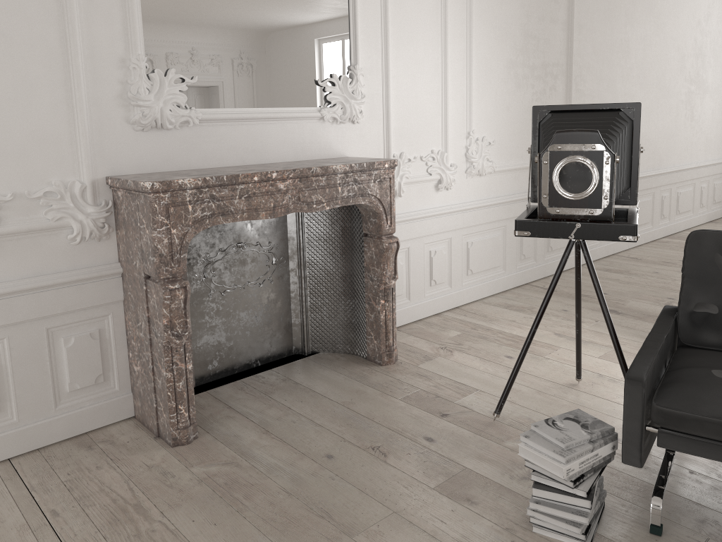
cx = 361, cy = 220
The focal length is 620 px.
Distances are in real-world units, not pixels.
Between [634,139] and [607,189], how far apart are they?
0.50m

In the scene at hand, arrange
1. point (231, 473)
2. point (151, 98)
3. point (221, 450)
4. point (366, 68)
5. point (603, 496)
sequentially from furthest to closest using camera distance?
point (366, 68) > point (151, 98) > point (221, 450) > point (231, 473) > point (603, 496)

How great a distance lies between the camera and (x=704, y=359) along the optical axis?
249 centimetres

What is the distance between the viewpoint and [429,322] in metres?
4.54

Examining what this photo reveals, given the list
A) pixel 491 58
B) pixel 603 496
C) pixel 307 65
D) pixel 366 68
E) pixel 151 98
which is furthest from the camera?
pixel 491 58

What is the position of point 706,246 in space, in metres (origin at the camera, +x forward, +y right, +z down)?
(2.69, 1.49, 0.11)

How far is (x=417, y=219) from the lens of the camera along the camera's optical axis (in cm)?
446

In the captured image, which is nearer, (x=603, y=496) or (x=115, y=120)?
(x=603, y=496)

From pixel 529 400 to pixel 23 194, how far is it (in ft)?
8.71

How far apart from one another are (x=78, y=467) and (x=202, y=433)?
0.55 metres

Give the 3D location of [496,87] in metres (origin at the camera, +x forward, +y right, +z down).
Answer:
(4.96, 1.08, -1.06)

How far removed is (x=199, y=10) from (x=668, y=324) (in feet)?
8.85

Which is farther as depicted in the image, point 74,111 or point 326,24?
point 326,24

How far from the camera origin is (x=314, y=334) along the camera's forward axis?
13.1 ft

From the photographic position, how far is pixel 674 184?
7.40 m

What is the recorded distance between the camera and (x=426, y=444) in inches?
113

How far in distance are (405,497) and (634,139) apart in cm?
194

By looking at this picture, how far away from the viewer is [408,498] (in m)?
2.46

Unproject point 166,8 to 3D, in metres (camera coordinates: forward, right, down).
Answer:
(3.12, -0.97, -1.06)

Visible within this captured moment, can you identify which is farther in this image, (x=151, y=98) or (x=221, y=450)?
(x=151, y=98)

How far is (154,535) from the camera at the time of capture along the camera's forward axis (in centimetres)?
228

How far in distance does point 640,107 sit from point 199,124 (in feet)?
7.23

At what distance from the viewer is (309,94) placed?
3757 millimetres
